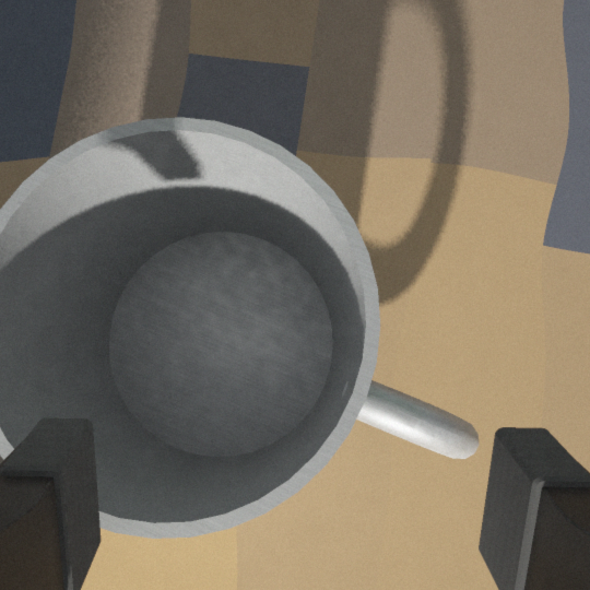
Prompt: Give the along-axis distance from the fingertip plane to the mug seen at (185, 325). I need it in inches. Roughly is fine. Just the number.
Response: 4

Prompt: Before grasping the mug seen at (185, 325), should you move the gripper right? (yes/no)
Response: No.

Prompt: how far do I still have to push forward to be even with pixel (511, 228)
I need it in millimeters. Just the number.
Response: 125

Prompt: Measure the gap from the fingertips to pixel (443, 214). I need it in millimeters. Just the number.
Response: 146

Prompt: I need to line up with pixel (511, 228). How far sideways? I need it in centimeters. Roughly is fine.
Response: right: 9

